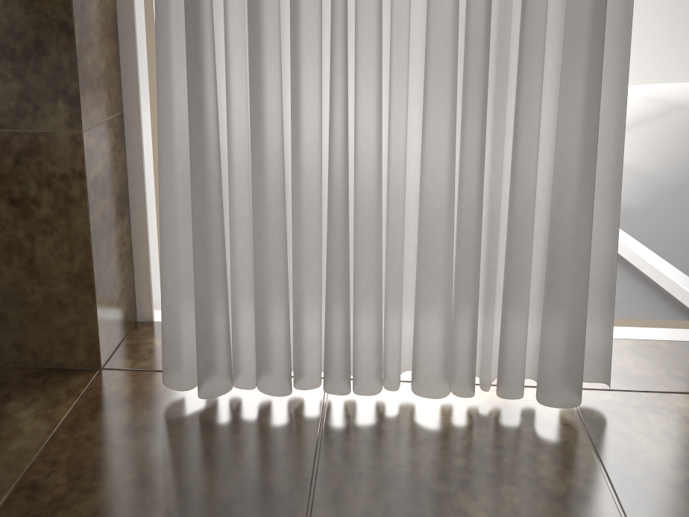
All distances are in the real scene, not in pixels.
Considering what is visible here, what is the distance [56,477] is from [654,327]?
91 cm

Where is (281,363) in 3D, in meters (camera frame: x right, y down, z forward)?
(-0.08, 0.13, 0.89)

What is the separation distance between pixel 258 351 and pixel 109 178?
34 centimetres

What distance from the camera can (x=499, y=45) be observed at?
0.74 metres

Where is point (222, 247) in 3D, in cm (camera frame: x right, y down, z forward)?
(-16, -2, 84)

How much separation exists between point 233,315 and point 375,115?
12.9 inches

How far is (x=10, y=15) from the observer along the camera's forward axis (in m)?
0.79

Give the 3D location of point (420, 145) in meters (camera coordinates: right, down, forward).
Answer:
(0.10, -0.14, 0.82)

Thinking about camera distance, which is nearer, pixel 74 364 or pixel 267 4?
pixel 267 4

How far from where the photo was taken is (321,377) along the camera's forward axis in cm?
92

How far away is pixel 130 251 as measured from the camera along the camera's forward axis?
1067 mm

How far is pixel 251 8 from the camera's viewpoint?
0.72 metres

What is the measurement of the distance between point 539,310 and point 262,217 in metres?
0.39

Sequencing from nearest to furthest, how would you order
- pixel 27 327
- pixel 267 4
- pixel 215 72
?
pixel 267 4, pixel 215 72, pixel 27 327

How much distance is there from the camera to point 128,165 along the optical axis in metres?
1.01

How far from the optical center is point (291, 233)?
843 mm

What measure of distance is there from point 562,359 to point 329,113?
1.40ft

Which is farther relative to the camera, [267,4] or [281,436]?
[281,436]

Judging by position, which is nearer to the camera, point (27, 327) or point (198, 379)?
point (198, 379)

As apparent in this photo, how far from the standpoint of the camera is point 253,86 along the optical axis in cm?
75

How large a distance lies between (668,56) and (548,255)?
60 centimetres

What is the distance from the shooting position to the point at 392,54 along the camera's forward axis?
747 mm

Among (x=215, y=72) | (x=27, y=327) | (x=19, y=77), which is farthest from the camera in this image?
(x=27, y=327)
